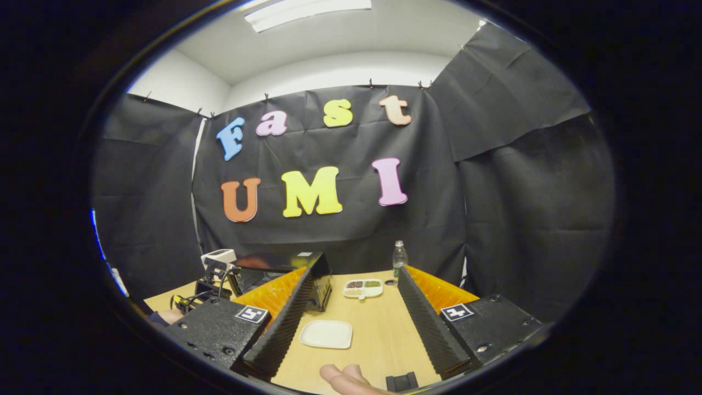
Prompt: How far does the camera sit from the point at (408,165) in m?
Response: About 0.976m.

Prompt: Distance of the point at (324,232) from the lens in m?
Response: 0.979m or so.

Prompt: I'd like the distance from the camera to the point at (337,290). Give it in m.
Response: Around 0.663m.

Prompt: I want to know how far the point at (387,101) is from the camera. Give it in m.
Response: I'd estimate 1.033m.

